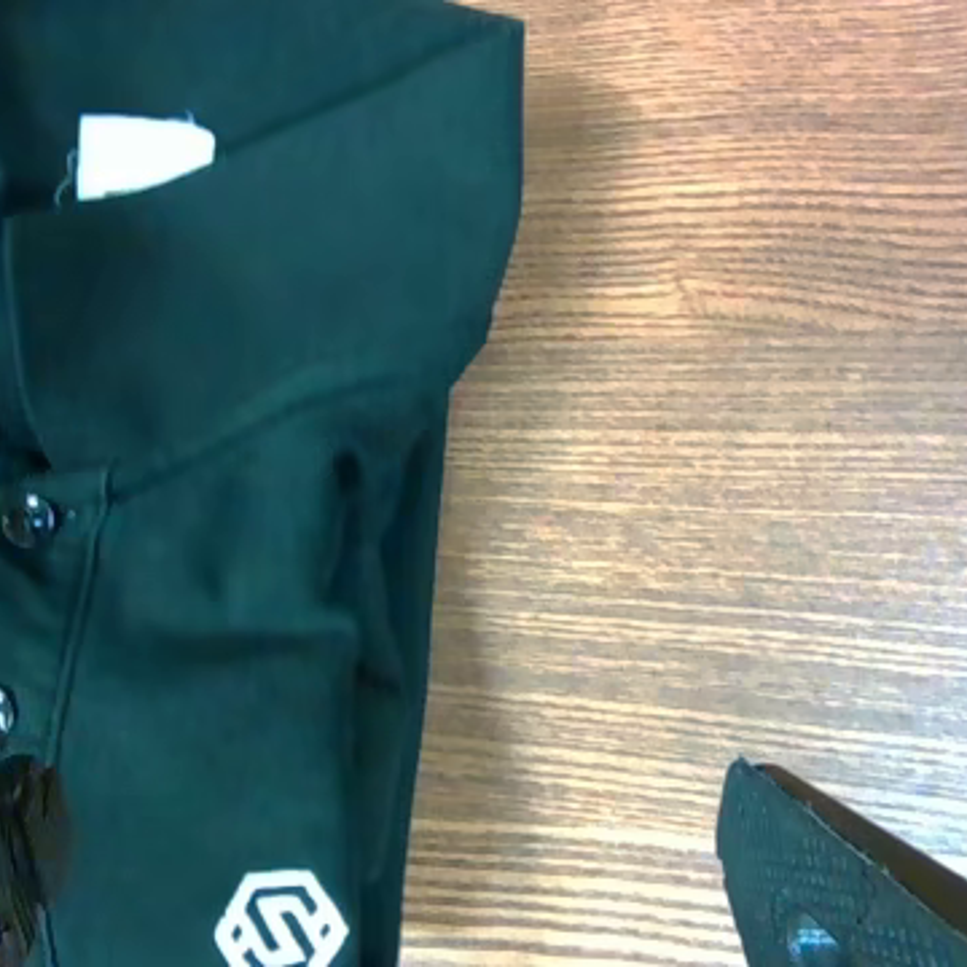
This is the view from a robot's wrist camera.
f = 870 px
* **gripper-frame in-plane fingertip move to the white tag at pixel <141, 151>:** left 6.6 centimetres / up 5.5 centimetres
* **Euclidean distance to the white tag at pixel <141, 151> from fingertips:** 18.8 centimetres
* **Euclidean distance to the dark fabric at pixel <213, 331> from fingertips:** 13.9 centimetres
